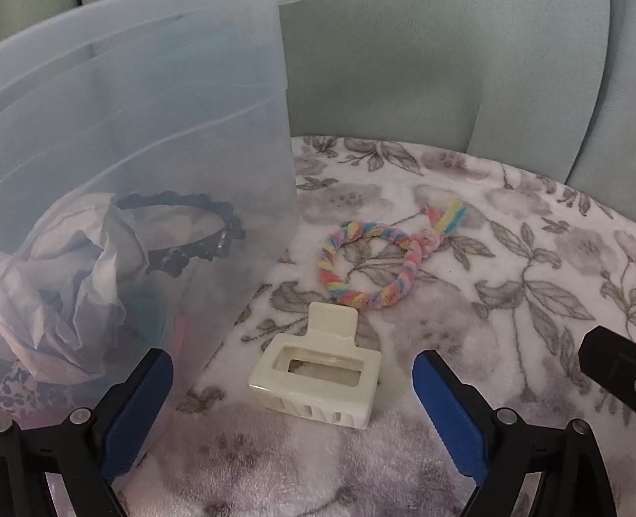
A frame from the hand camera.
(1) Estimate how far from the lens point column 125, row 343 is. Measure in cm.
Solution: I'd say 9.6 centimetres.
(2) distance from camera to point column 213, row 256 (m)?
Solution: Point column 213, row 256 sits about 0.136 metres away.
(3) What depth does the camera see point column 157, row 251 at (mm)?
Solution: Roughly 101 millimetres.
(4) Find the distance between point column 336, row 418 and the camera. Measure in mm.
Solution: It's 112 millimetres away.
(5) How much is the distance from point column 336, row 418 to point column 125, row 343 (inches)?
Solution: My estimate is 3.5 inches.
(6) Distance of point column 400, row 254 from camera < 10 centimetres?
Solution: no
